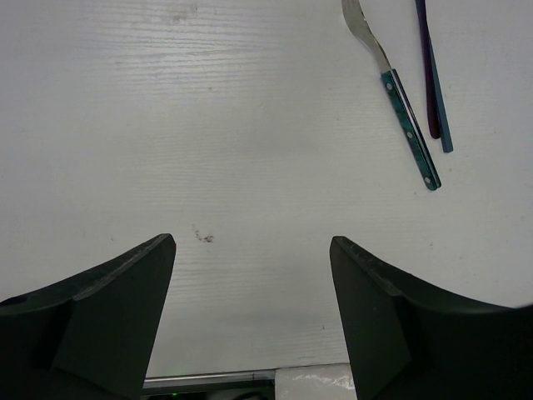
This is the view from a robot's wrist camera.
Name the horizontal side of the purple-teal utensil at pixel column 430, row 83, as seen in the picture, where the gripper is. Left
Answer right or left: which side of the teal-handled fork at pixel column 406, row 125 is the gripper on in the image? Left
